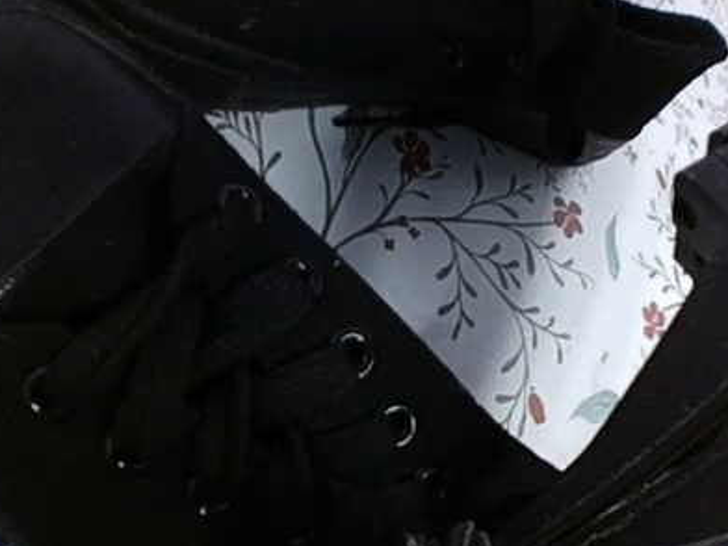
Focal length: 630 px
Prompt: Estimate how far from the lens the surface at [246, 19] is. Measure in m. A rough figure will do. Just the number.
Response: 0.13

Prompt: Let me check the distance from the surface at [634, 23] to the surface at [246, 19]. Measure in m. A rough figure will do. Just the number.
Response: 0.13

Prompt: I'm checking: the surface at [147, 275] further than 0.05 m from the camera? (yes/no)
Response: Yes

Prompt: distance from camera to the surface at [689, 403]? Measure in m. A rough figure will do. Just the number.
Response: 0.09

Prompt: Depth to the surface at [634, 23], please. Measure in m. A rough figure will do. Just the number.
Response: 0.18

